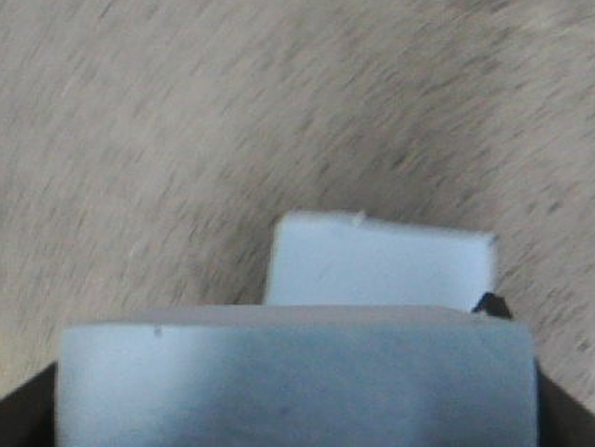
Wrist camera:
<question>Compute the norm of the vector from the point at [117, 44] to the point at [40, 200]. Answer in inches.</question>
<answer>about 2.9 in</answer>
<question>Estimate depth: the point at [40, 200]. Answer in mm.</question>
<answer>about 301 mm</answer>
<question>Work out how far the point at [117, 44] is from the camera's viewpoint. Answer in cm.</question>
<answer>about 30.4 cm</answer>
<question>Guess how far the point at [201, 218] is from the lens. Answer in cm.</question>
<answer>about 27.7 cm</answer>
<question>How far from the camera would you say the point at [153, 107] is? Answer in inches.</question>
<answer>about 11.5 in</answer>
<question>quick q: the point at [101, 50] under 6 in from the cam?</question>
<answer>no</answer>
